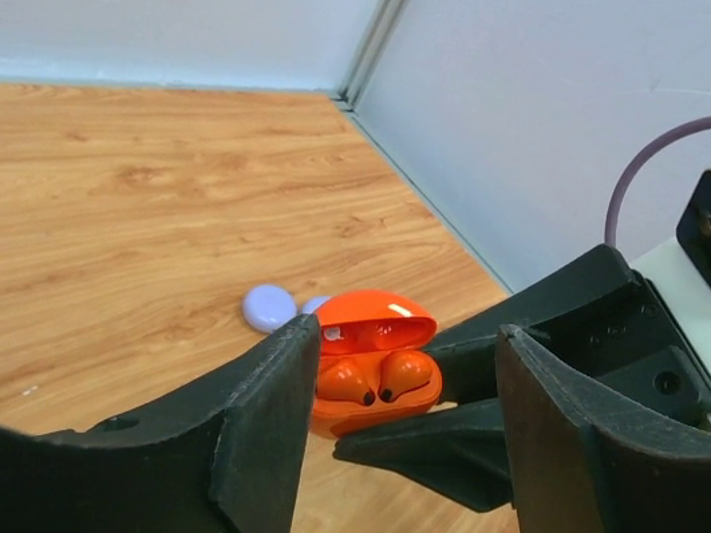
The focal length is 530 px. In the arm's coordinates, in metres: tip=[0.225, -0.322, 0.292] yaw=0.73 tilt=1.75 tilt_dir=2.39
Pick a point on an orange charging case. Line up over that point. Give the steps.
Orange charging case: at (367, 324)
Spot straight below the gripper: (365, 387)
Gap right in the image ≈ -0.006 m
Gap up in the image ≈ 0.016 m
Image right, in the arm's axes = (cos(yaw), sin(yaw)) = (cos(0.73), sin(0.73)) = (0.745, 0.667)
Image up, in the arm's axes = (-sin(yaw), cos(yaw)) = (-0.667, 0.745)
Move = gap right × image right + gap up × image up = -0.006 × (0.745, 0.667) + 0.016 × (-0.667, 0.745) = (-0.015, 0.008) m
Goal = tip + move = (0.225, -0.322) + (-0.015, 0.008) = (0.210, -0.314) m
Length of the move = √((-0.015)² + 0.008²) = 0.017 m
Lined up already (within 0.02 m)? 0.017 < 0.02, so yes
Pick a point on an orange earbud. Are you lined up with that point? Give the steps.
Orange earbud: at (406, 370)
Spot straight below the gripper: (365, 387)
Gap right in the image ≈ 0.012 m
Gap up in the image ≈ 0.007 m
Image right, in the arm's axes = (cos(yaw), sin(yaw)) = (cos(0.73), sin(0.73)) = (0.745, 0.667)
Image up, in the arm's axes = (-sin(yaw), cos(yaw)) = (-0.667, 0.745)
Move = gap right × image right + gap up × image up = 0.012 × (0.745, 0.667) + 0.007 × (-0.667, 0.745) = (0.004, 0.013) m
Goal = tip + move = (0.225, -0.322) + (0.004, 0.013) = (0.229, -0.309) m
Length of the move = √(0.004² + 0.013²) = 0.014 m
Lined up (within 0.02 m)? 0.014 < 0.02, so yes
